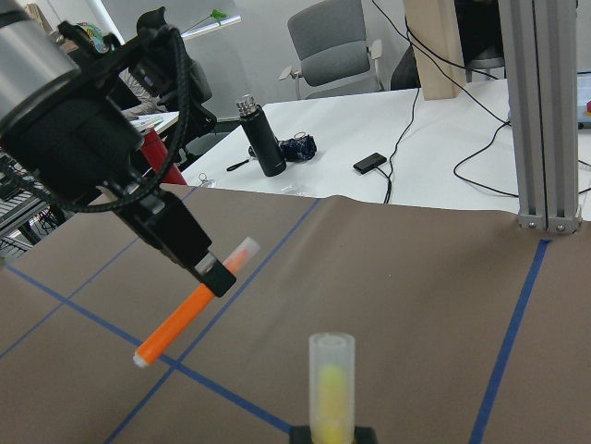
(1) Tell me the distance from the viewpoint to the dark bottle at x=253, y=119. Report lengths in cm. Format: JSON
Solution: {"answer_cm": 112.4}
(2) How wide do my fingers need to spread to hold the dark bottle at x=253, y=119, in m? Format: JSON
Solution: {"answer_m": 0.066}
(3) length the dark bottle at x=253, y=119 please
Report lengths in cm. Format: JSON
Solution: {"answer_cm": 22.6}
